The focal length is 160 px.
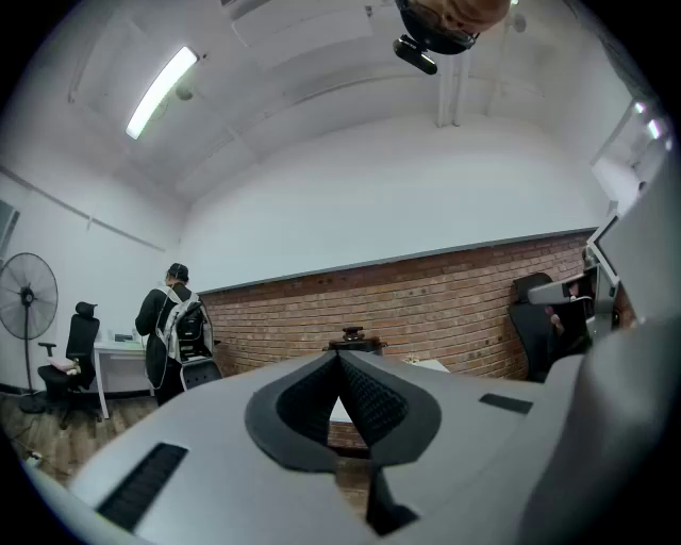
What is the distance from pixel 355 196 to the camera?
3.840 ft

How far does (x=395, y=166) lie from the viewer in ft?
3.714

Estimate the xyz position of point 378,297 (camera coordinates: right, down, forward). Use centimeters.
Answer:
(28.9, 18.0, 106.7)

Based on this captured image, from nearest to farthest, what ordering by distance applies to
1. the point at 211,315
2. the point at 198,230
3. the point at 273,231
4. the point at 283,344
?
the point at 283,344
the point at 273,231
the point at 211,315
the point at 198,230

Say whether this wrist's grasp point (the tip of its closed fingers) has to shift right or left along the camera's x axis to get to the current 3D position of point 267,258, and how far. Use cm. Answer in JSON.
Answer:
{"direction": "left", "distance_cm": 58.5}

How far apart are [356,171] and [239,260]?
1343mm

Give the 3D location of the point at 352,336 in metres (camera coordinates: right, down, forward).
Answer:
(0.080, 0.309, 0.721)

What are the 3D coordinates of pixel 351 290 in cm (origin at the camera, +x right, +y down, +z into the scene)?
(11.4, 13.5, 114.2)

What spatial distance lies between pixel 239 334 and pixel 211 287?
24.45 inches

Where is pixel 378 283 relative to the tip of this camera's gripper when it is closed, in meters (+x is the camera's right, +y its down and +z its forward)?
(0.287, 0.033, 0.983)

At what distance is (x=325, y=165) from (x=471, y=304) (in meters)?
1.675

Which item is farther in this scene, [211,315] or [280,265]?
[211,315]

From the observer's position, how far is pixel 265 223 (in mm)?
1427

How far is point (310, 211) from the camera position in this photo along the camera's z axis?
4.190 ft

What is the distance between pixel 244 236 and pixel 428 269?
1.666 metres

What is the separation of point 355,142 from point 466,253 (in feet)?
4.742

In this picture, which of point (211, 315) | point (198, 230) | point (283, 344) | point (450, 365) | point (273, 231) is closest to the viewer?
point (450, 365)

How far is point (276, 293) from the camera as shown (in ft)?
4.429

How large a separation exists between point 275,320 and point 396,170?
1582mm

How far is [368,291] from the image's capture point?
1.101 metres

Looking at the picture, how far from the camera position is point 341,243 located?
3.635 ft

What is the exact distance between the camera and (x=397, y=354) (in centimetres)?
92.0

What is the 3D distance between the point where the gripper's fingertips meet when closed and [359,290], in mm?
1030

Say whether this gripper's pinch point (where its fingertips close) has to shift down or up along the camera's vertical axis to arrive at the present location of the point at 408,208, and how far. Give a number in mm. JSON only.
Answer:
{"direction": "up", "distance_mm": 488}

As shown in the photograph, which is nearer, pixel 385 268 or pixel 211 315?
pixel 385 268

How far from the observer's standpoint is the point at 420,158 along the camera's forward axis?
42.36 inches

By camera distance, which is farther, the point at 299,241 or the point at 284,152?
the point at 284,152
